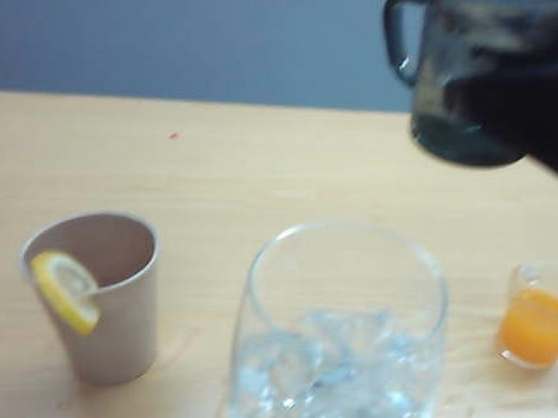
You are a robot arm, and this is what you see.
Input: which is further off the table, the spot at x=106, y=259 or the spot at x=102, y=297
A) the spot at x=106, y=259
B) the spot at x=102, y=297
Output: B
